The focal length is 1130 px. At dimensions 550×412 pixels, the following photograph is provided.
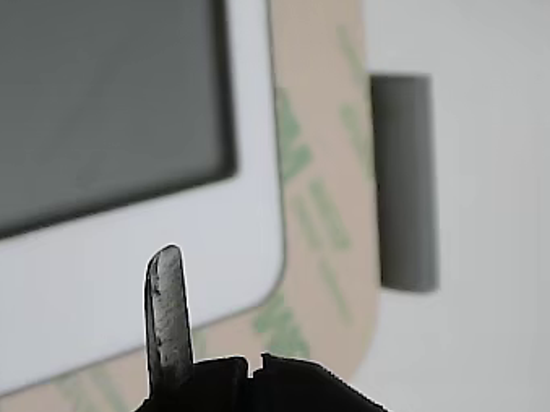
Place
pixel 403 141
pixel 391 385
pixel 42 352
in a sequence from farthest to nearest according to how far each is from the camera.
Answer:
pixel 391 385 → pixel 403 141 → pixel 42 352

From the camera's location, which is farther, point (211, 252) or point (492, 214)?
point (492, 214)

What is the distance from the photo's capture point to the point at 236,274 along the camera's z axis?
246 mm

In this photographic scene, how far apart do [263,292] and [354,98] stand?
0.177 ft

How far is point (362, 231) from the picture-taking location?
27.2 centimetres

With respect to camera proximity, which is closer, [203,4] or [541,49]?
[203,4]

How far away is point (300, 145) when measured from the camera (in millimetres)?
260

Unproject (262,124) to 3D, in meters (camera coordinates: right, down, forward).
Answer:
(-0.003, -0.018, 0.254)

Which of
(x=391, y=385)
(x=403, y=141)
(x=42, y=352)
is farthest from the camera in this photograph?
(x=391, y=385)

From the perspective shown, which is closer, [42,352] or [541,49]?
[42,352]

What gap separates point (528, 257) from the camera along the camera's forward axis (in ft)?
1.385

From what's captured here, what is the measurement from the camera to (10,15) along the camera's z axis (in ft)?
0.698

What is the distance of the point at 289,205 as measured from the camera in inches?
10.07

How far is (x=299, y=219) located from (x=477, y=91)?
0.492ft

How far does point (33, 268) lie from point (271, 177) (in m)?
0.064

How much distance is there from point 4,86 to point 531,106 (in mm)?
247

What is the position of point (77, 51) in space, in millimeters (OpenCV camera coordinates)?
(-41, -31, 224)

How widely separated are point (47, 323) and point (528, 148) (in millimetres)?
245

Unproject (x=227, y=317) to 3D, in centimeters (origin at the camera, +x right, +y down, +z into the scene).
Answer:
(-1.0, 2.4, 24.5)

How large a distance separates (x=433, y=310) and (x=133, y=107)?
0.183 m

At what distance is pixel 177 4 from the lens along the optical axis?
9.44 inches

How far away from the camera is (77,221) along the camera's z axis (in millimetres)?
223

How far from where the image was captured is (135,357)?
0.749ft
